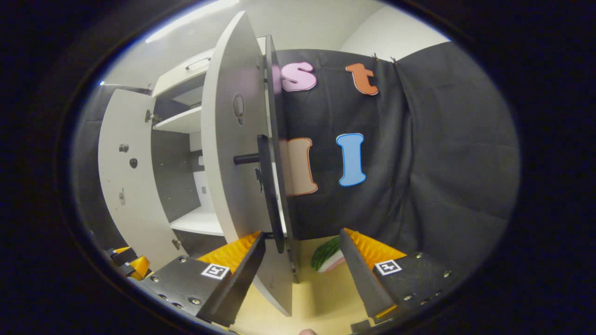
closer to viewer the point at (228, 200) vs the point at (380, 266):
The point at (380, 266).
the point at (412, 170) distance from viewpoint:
73.1 centimeters.
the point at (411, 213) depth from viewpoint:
76.5 centimeters.
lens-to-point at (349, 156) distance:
74.3 centimeters.
